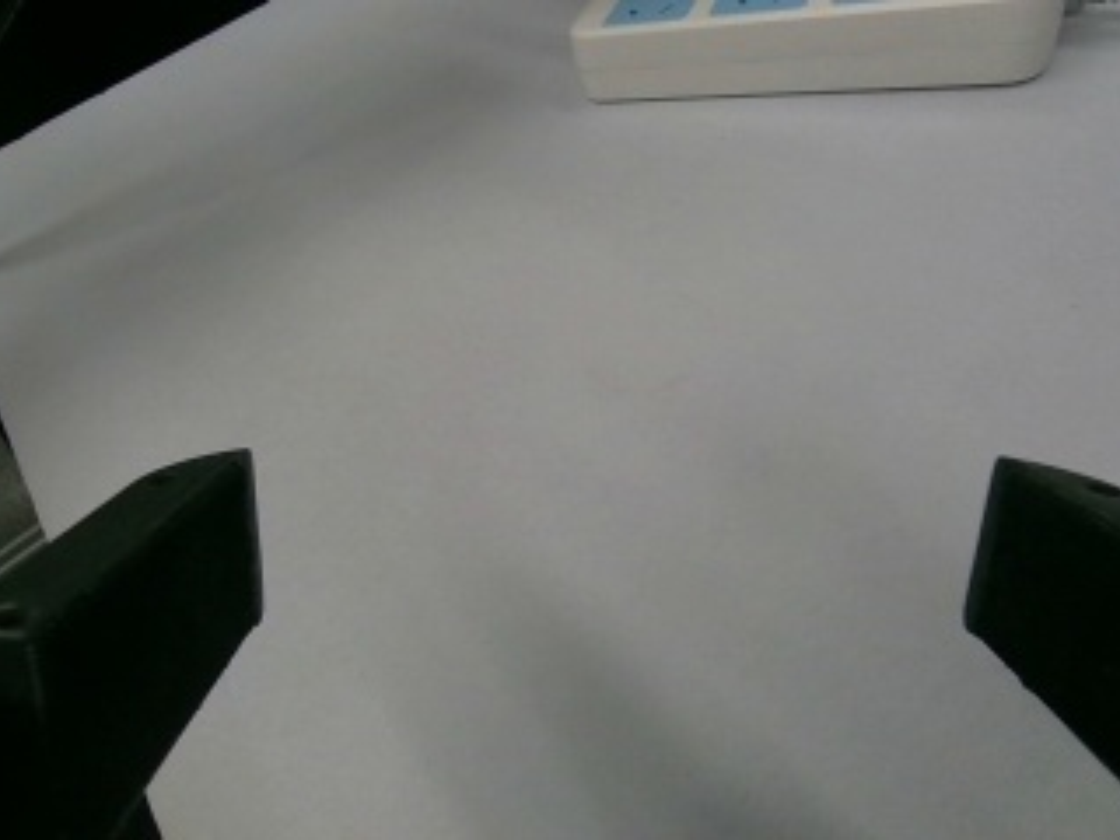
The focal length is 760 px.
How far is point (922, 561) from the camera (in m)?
0.15
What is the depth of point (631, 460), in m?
0.19
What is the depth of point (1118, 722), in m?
0.07
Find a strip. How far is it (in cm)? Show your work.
Position in the image: (813, 47)
Edge pixels: (575, 50), (1055, 50)
Size in pixels = 1055 − 575 = 480 px
True size ≈ 16.1 cm
Distance = focal length × true size ÷ size in pixels = 760 × 16.1 ÷ 480 = 25.5 cm
